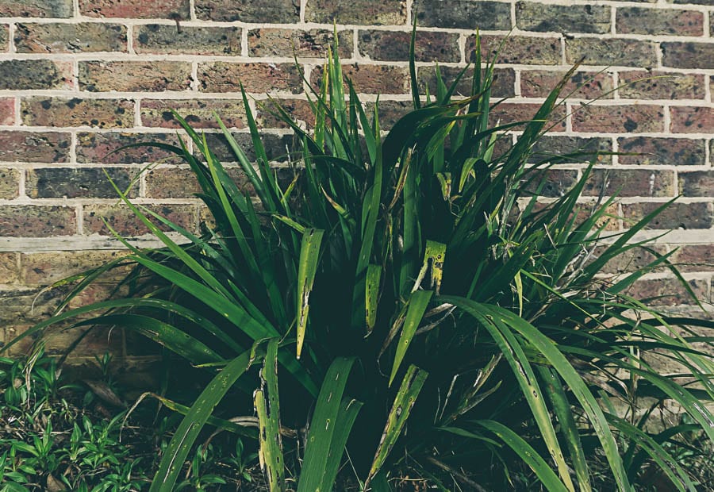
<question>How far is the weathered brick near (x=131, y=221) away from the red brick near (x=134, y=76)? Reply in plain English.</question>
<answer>Just about 0.3 m.</answer>
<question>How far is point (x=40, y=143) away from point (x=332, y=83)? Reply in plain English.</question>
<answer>Just about 0.6 m.</answer>
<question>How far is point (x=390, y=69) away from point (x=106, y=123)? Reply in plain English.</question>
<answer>Just about 0.5 m.</answer>
